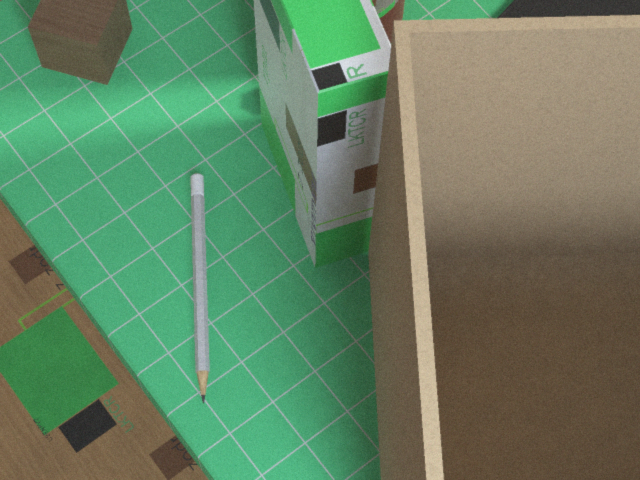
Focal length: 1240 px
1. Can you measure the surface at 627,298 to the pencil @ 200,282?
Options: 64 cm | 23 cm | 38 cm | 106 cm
23 cm
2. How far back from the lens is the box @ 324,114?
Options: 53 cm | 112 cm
53 cm
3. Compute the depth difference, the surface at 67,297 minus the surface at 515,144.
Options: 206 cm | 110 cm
110 cm
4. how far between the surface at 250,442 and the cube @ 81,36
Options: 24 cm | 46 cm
24 cm
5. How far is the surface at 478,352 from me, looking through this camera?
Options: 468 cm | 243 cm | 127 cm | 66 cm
66 cm
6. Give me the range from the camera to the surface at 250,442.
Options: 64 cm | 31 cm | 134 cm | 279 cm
64 cm
